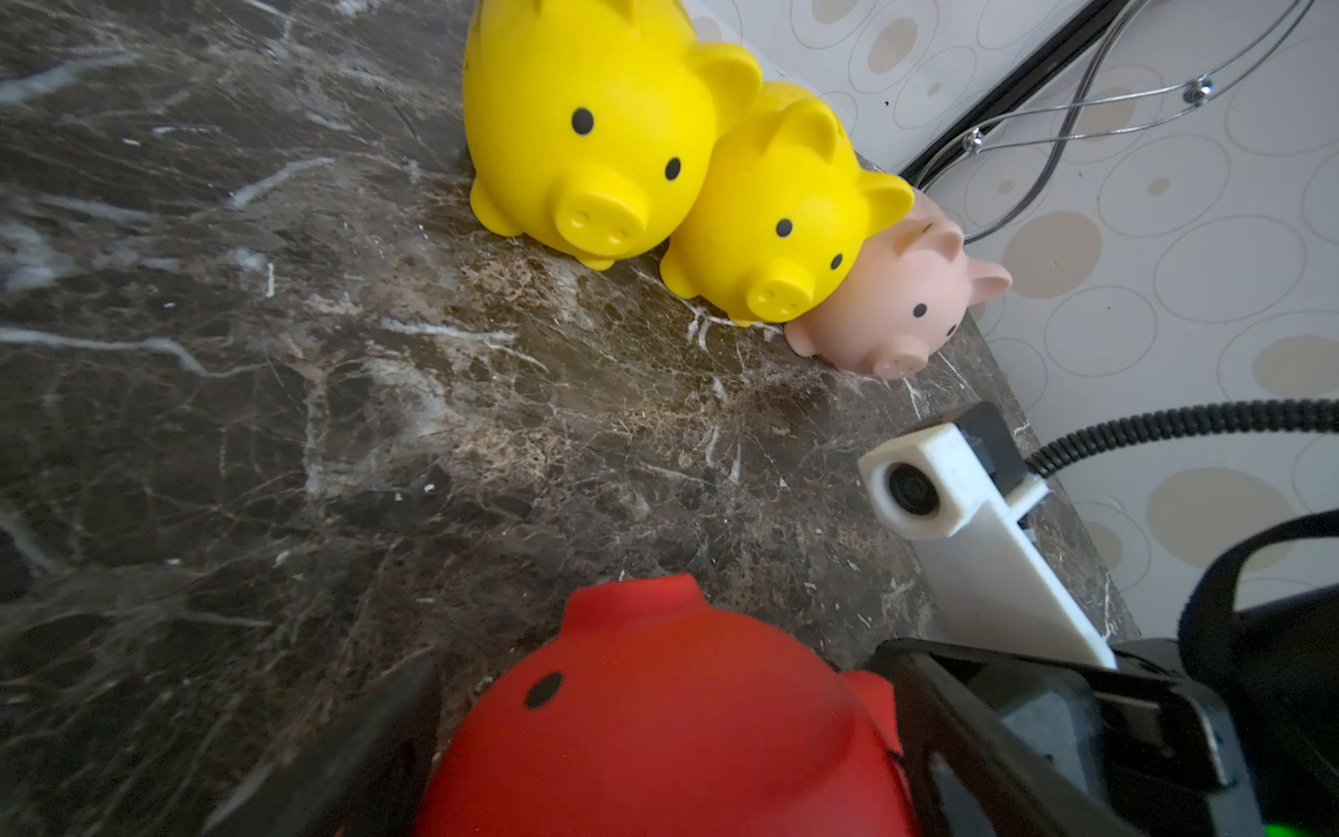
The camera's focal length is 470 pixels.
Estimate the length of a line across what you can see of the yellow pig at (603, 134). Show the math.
Real span ≈ 9.7 cm
Edges: (466, 134), (720, 134)
Span in the image = 720 - 466 = 254 px
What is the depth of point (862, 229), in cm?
23.3
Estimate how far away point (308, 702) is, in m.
0.12
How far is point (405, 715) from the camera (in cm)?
8.2
